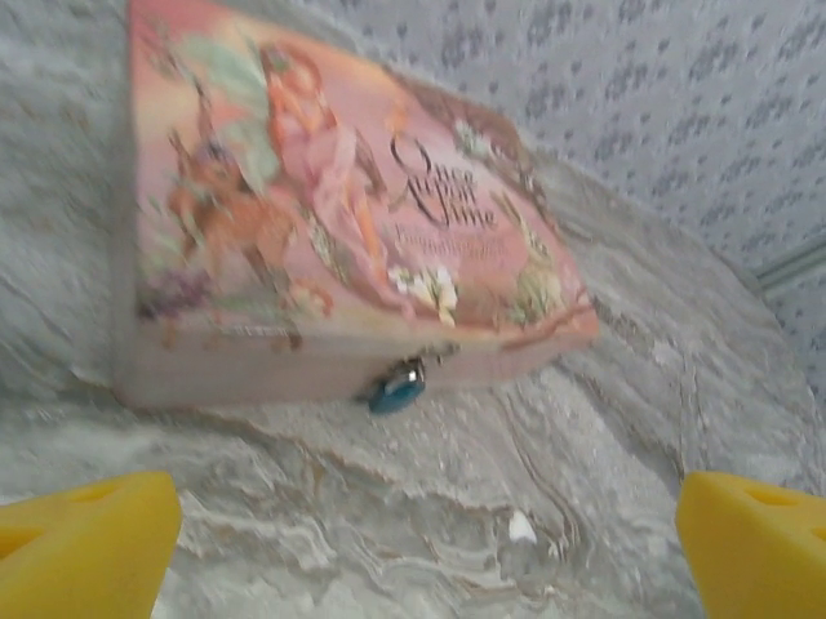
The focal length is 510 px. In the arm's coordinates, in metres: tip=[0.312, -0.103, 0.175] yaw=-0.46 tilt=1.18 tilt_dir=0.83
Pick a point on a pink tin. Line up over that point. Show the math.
Pink tin: at (329, 219)
Spot straight below the gripper: (204, 598)
Gap right in the image ≈ -0.004 m
Gap up in the image ≈ 0.133 m
Image right, in the arm's axes = (cos(yaw), sin(yaw)) = (cos(-0.46), sin(-0.46)) = (0.896, -0.444)
Image up, in the arm's axes = (-sin(yaw), cos(yaw)) = (0.444, 0.896)
Move = gap right × image right + gap up × image up = -0.004 × (0.896, -0.444) + 0.133 × (0.444, 0.896) = (0.055, 0.121) m
New position = tip + move = (0.312, -0.103) + (0.055, 0.121) = (0.367, 0.018) m
Length of the move = √(0.055² + 0.121²) = 0.133 m
Lined up before the move (within 0.02 m)? 0.133 ≥ 0.02, so no
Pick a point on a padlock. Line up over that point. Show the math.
Padlock: at (396, 386)
Spot straight below the gripper: (204, 598)
Gap right in the image ≈ 0.058 m
Gap up in the image ≈ 0.091 m
Image right, in the arm's axes = (cos(yaw), sin(yaw)) = (cos(-0.46), sin(-0.46)) = (0.896, -0.444)
Image up, in the arm's axes = (-sin(yaw), cos(yaw)) = (0.444, 0.896)
Move = gap right × image right + gap up × image up = 0.058 × (0.896, -0.444) + 0.091 × (0.444, 0.896) = (0.092, 0.056) m
New position = tip + move = (0.312, -0.103) + (0.092, 0.056) = (0.404, -0.047) m
Length of the move = √(0.092² + 0.056²) = 0.108 m
Lined up before the move (within 0.02 m)? 0.108 ≥ 0.02, so no
